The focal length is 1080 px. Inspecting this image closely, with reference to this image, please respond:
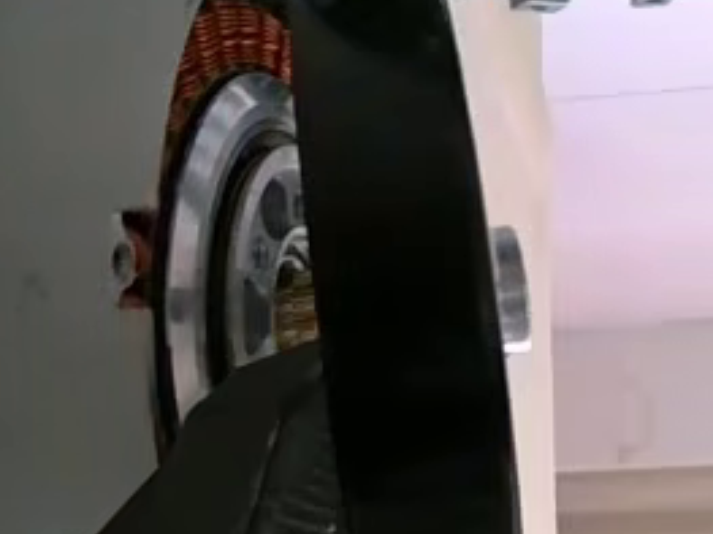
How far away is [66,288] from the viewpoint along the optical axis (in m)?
0.09

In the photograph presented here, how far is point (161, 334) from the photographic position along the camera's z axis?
0.291 feet

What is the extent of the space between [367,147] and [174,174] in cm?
1.9

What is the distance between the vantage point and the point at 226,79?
108 mm

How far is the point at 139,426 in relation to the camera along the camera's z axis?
0.08m

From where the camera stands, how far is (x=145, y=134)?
3.65 inches

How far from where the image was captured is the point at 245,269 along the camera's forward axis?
0.11 meters

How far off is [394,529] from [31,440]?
30mm

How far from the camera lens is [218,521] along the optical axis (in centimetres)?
8.1

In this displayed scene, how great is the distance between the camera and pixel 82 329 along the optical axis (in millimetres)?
88

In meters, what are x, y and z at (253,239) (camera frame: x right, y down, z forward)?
(-0.011, -0.003, 0.114)

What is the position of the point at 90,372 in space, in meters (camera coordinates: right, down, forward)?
(-0.021, 0.008, 0.087)

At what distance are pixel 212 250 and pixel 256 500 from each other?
0.03 meters

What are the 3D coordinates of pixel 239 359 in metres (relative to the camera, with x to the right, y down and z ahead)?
(-0.011, 0.009, 0.103)

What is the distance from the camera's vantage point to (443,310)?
0.268 ft
